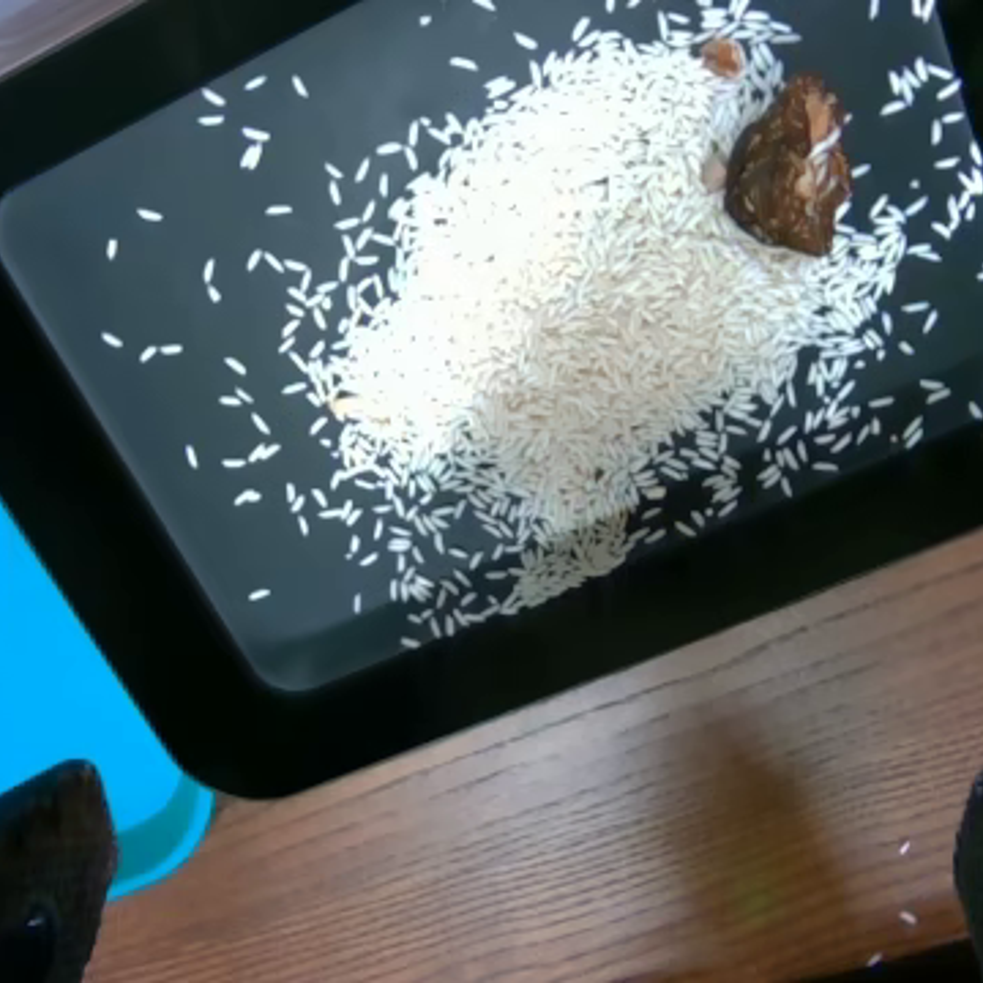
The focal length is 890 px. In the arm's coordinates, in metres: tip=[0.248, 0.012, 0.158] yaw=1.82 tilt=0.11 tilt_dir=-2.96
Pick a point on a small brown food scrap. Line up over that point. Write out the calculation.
Small brown food scrap: pixel (790, 178)
Where the gripper would land: (529, 430)
Offset right in the image ~ 0.060 m
Offset up in the image ~ 0.066 m
Image right, in the arm's axes = (cos(yaw), sin(yaw)) = (cos(1.82), sin(1.82)) = (-0.247, 0.969)
Image up, in the arm's axes = (-sin(yaw), cos(yaw)) = (-0.969, -0.247)
Move = offset right * image right + offset up * image up = 0.060 * (-0.247, 0.969) + 0.066 * (-0.969, -0.247) = (-0.079, 0.042) m
Goal = tip + move = (0.248, 0.012) + (-0.079, 0.042) = (0.169, 0.054) m
Length of the move = sqrt((-0.079)**2 + 0.042**2) = 0.089 m
Lined up to begin with (within 0.02 m)? 0.089 >= 0.02, so no
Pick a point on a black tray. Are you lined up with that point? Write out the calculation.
Black tray: pixel (255, 735)
Where the gripper would land: (529, 430)
Offset right in the image ~ -0.082 m
Offset up in the image ~ -0.091 m
Image right, in the arm's axes = (cos(yaw), sin(yaw)) = (cos(1.82), sin(1.82)) = (-0.247, 0.969)
Image up, in the arm's axes = (-sin(yaw), cos(yaw)) = (-0.969, -0.247)
Move = offset right * image right + offset up * image up = -0.082 * (-0.247, 0.969) + (-0.091) * (-0.969, -0.247) = (0.108, -0.057) m
Goal = tip + move = (0.248, 0.012) + (0.108, -0.057) = (0.356, -0.045) m
Length of the move = sqrt(0.108**2 + (-0.057)**2) = 0.122 m
Lined up (within 0.02 m)? 0.122 >= 0.02, so no
